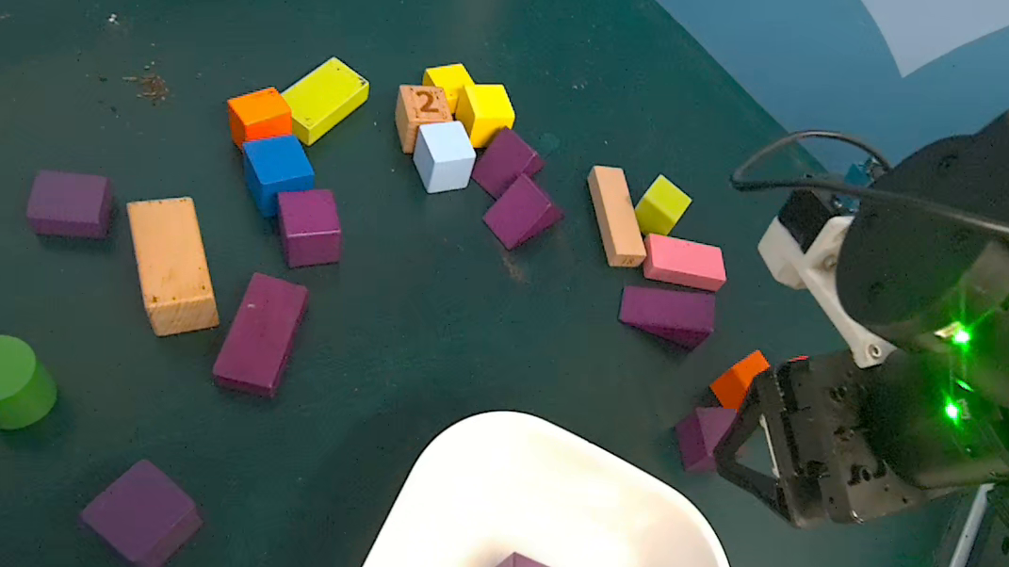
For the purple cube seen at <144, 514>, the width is 4 centimeters.
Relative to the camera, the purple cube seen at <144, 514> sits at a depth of 26 centimeters.
